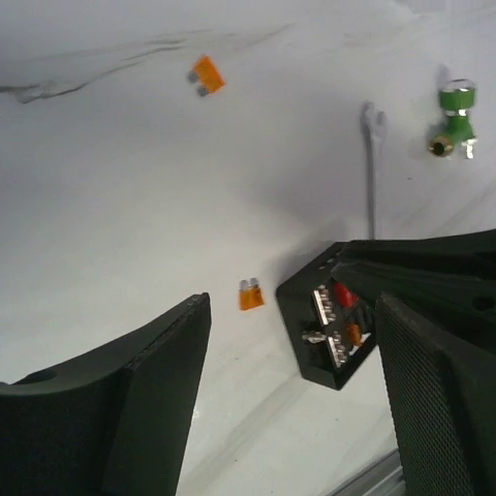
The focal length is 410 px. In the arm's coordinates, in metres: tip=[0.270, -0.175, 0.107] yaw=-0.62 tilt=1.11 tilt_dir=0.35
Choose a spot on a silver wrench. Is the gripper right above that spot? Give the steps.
Silver wrench: pixel (373, 119)
Going straight down, the gripper lands at: (141, 277)
Offset right in the picture ≈ 0.227 m
Offset up in the picture ≈ 0.128 m
Picture right, in the arm's axes = (cos(yaw), sin(yaw)) = (cos(-0.62), sin(-0.62)) = (0.814, -0.581)
Picture up, in the arm's axes = (-sin(yaw), cos(yaw)) = (0.581, 0.814)
Move = offset right × picture right + offset up × picture up = 0.227 × (0.814, -0.581) + 0.128 × (0.581, 0.814) = (0.259, -0.028) m
Target = tip + move = (0.270, -0.175) + (0.259, -0.028) = (0.529, -0.203) m
Distance to move = √(0.259² + (-0.028)²) = 0.261 m
Lined up (within 0.02 m)? 0.261 ≥ 0.02, so no
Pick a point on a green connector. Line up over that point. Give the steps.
Green connector: pixel (459, 95)
Going straight down, the gripper lands at: (141, 277)
Offset right in the picture ≈ 0.376 m
Offset up in the picture ≈ 0.181 m
Picture right, in the arm's axes = (cos(yaw), sin(yaw)) = (cos(-0.62), sin(-0.62)) = (0.814, -0.581)
Picture up, in the arm's axes = (-sin(yaw), cos(yaw)) = (0.581, 0.814)
Move = offset right × picture right + offset up × picture up = 0.376 × (0.814, -0.581) + 0.181 × (0.581, 0.814) = (0.411, -0.071) m
Target = tip + move = (0.270, -0.175) + (0.411, -0.071) = (0.681, -0.246) m
Distance to move = √(0.411² + (-0.071)²) = 0.417 m
Already lined up (within 0.02 m)? 0.417 ≥ 0.02, so no
